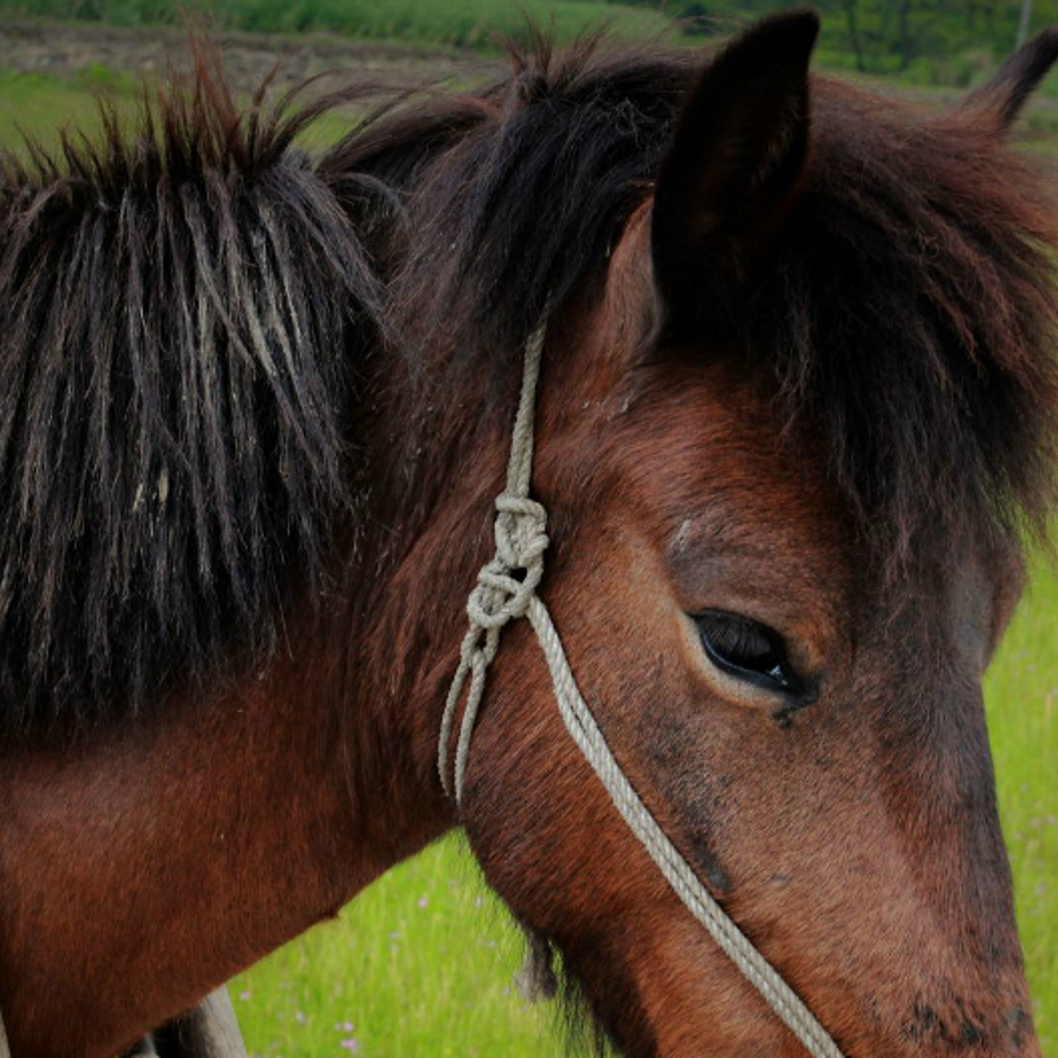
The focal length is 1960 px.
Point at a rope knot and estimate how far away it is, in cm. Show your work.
Position in the image: (509, 570)
Endpoints: (485, 662), (532, 499)
Span in the image = sqrt((532 - 485)^2 + (662 - 499)^2) = 170 px
Actual span ≈ 7.7 cm
Distance = focal length * actual span / span in the image = 1960 * 7.7 / 170 = 88.8 cm
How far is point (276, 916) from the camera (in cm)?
98.7
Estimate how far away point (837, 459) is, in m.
0.861
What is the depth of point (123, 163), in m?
1.002
